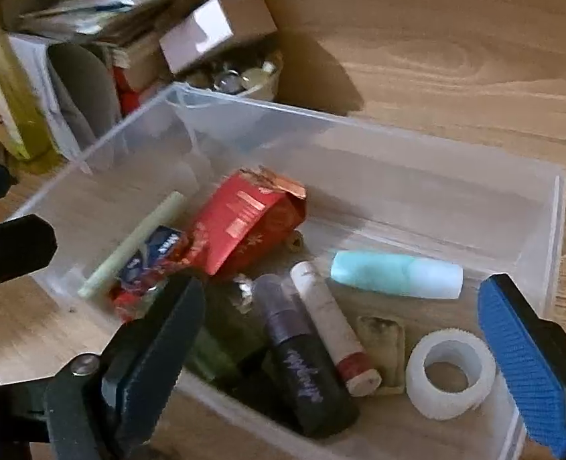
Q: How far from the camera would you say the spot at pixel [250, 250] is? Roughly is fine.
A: Estimated at 24 cm.
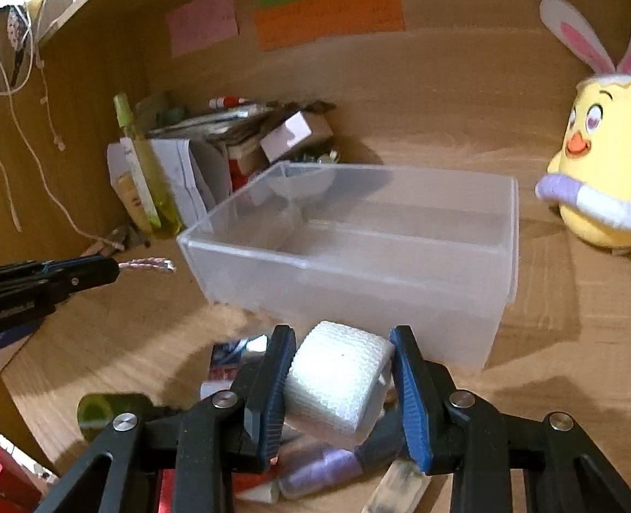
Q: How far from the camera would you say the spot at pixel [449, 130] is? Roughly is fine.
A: Estimated at 39 cm.
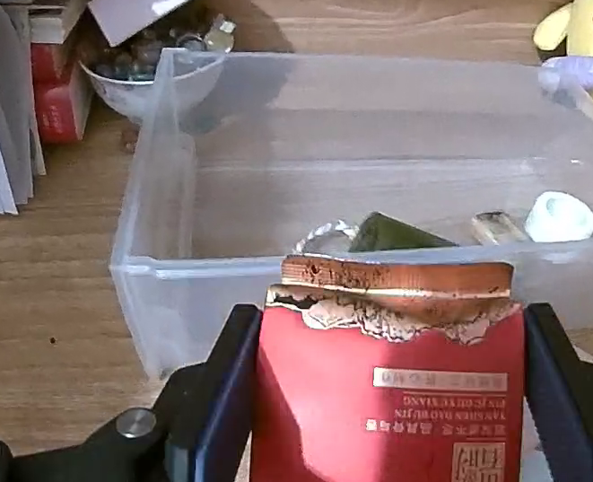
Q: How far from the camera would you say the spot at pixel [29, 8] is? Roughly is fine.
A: Estimated at 27 cm.
